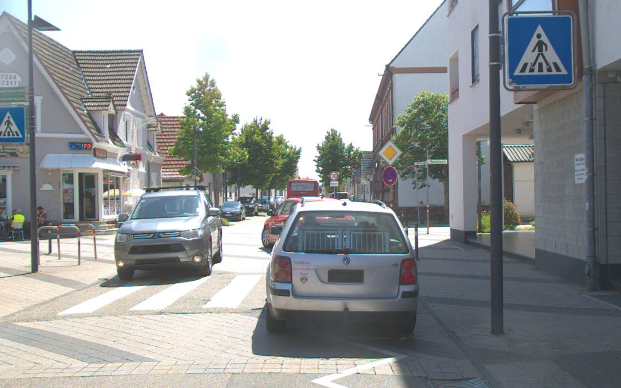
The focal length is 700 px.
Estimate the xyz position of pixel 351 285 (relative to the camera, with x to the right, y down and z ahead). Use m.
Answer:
(0.42, 0.88, 7.04)

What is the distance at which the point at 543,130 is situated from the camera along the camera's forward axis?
1318cm

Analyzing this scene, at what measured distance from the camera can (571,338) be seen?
283 inches

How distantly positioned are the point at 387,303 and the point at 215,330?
7.47 feet

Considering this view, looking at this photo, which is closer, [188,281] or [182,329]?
[182,329]

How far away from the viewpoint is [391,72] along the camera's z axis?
4472 centimetres

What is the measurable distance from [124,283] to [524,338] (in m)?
8.34

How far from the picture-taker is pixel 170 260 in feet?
44.0

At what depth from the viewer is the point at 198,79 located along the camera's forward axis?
4512 centimetres

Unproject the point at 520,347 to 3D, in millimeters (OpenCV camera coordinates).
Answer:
(2201, 1529, 7187)

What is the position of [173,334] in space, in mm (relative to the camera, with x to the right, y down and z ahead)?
(-1548, 1521, 7954)

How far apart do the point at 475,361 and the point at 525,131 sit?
14.9 meters

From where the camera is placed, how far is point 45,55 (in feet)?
108

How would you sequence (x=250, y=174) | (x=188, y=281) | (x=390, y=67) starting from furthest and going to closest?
(x=250, y=174) → (x=390, y=67) → (x=188, y=281)

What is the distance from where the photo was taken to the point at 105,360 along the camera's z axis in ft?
22.4

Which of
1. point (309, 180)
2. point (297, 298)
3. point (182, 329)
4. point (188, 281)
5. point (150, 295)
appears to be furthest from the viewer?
point (309, 180)

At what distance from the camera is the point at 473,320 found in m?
8.51

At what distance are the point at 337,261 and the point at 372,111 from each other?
61519mm

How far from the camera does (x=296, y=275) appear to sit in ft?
23.3

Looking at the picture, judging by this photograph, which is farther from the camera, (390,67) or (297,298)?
(390,67)

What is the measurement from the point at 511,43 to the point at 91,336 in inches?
225

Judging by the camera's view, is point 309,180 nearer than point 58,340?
No

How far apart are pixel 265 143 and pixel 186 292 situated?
58219 mm
